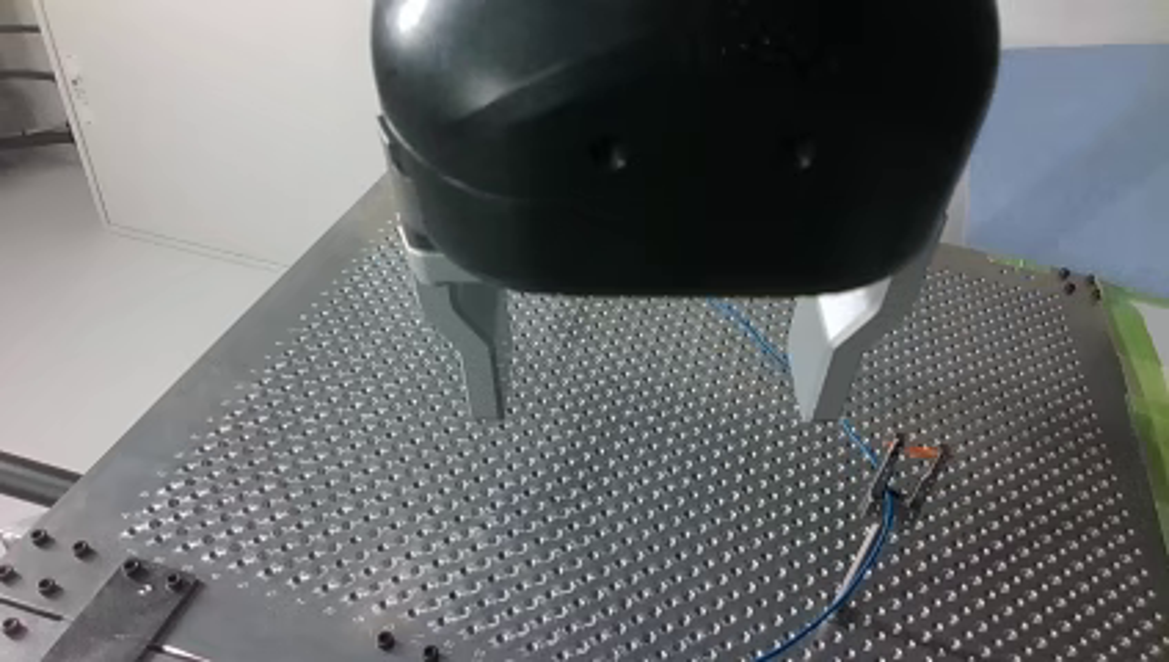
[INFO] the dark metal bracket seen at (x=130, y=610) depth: 516 mm.
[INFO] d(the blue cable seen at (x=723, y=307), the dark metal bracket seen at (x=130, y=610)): 567 mm.
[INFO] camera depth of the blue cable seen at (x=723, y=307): 842 mm.
